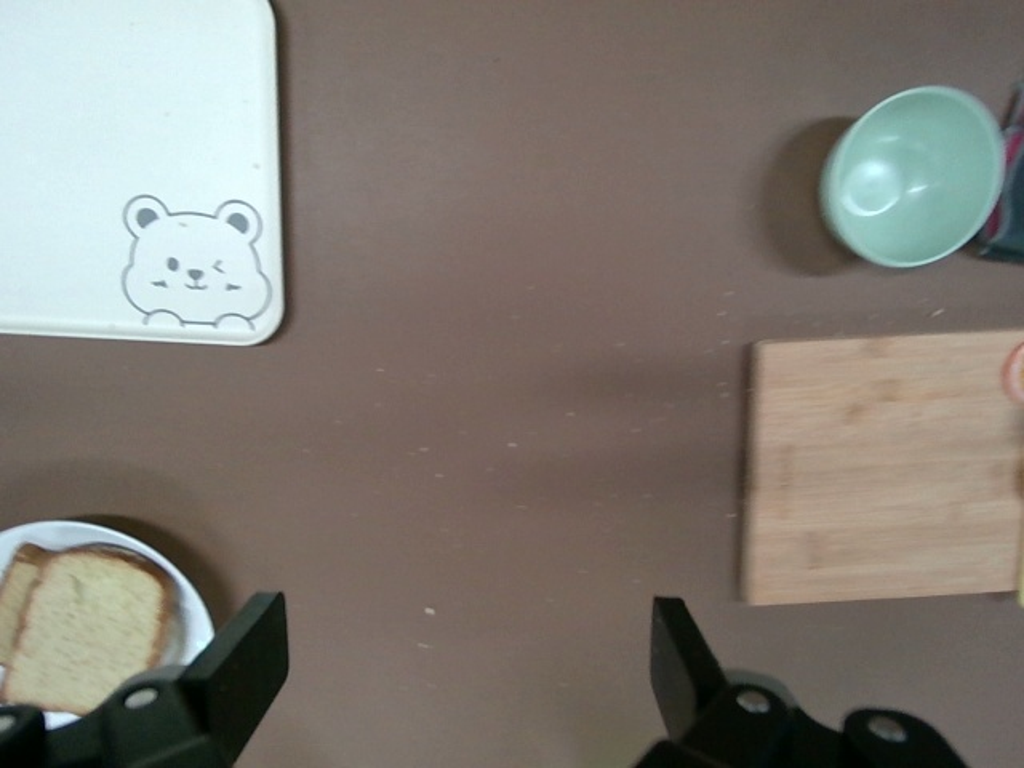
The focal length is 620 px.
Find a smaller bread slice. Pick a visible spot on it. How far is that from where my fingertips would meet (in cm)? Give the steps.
Where the fingertips would meet: at (475, 612), depth ≈ 16.4 cm
Smaller bread slice: at (101, 600), depth ≈ 49.6 cm
Forward = object depth − fingertip depth = 49.6 − 16.4 = 33.2 cm
Right of the fingertips ≈ -32.5 cm
Down from the fingertips ≈ 11.4 cm
Total distance = √(forward² + right² + down²) = √(33.2² + (-32.5)² + 11.4²) = 47.8 cm
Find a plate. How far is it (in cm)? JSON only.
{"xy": [55, 535], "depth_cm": 50.6}
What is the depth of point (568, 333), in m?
0.50
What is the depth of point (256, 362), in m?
0.51
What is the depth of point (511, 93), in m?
0.46
